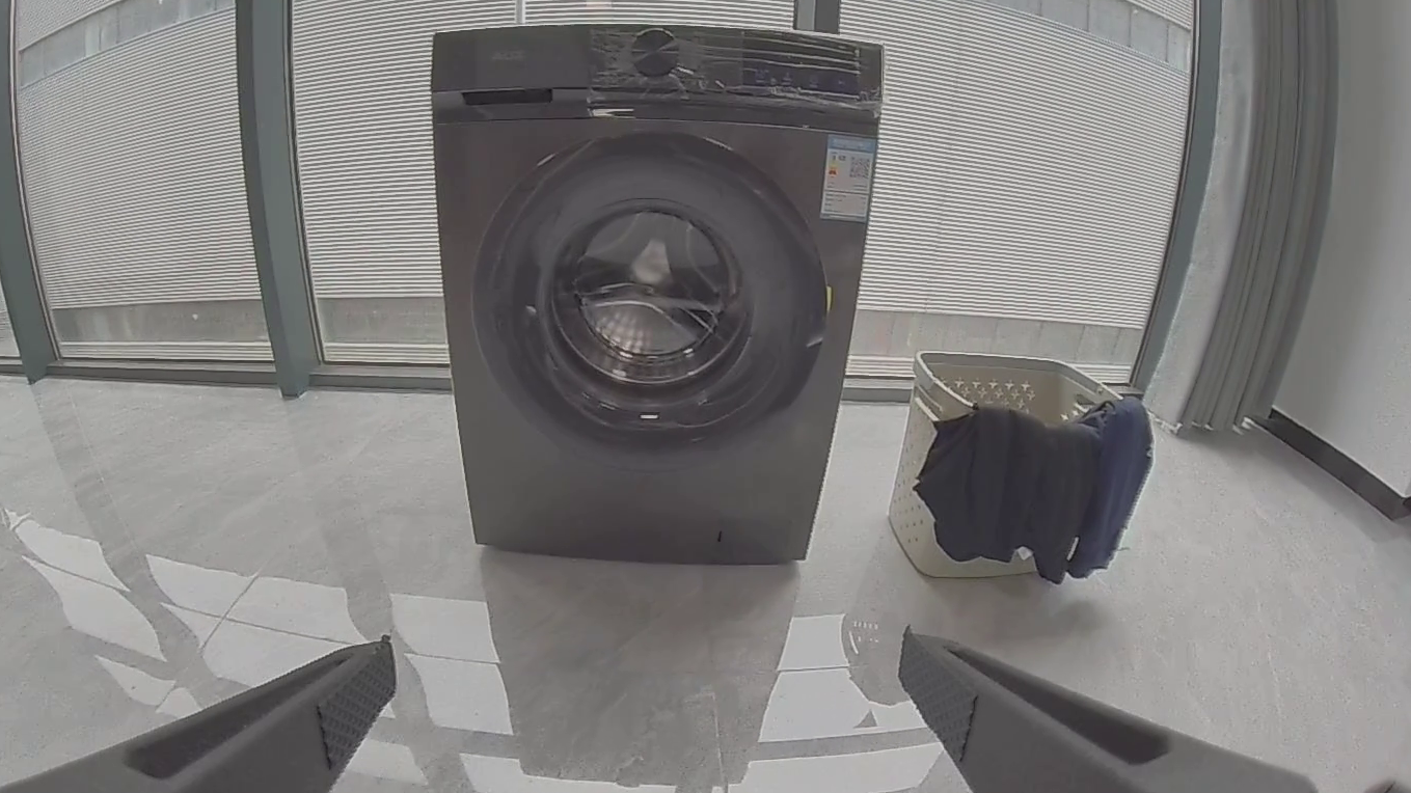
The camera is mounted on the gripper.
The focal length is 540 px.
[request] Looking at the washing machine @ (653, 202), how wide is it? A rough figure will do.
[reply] approx. 0.58 m
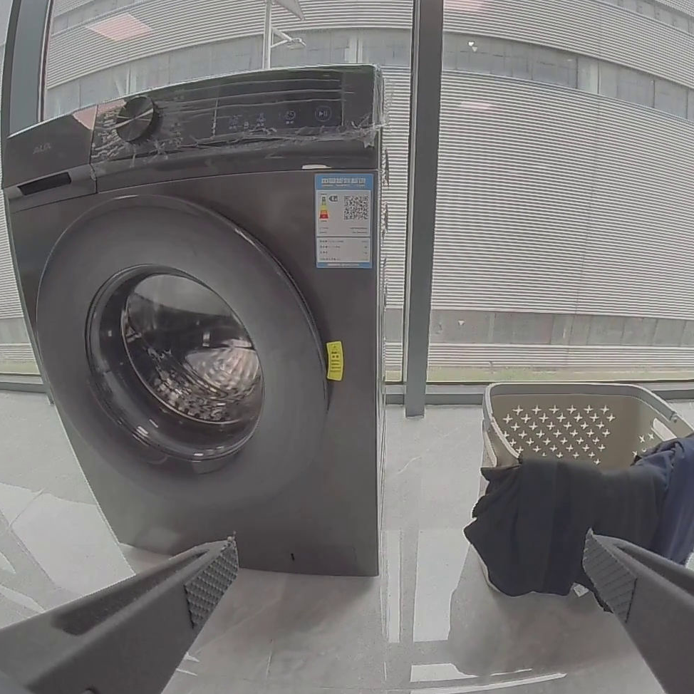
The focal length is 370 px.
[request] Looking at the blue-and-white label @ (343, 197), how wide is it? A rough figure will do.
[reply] approx. 0.06 m
